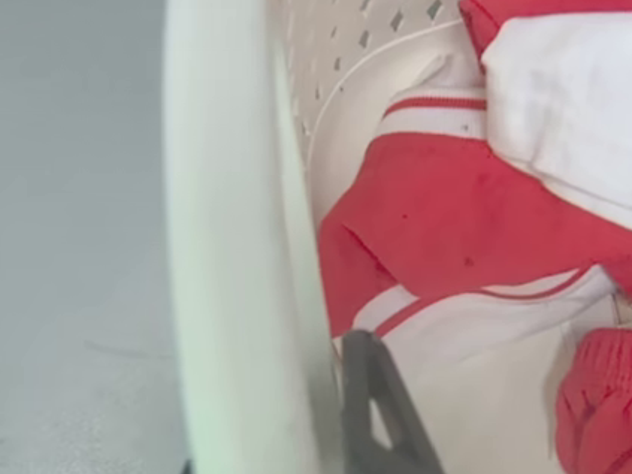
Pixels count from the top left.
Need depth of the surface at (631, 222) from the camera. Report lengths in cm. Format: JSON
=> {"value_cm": 22}
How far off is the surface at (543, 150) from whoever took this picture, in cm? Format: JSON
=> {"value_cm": 22}
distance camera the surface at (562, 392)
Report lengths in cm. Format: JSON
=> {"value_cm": 24}
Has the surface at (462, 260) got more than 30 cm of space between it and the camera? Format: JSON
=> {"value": false}
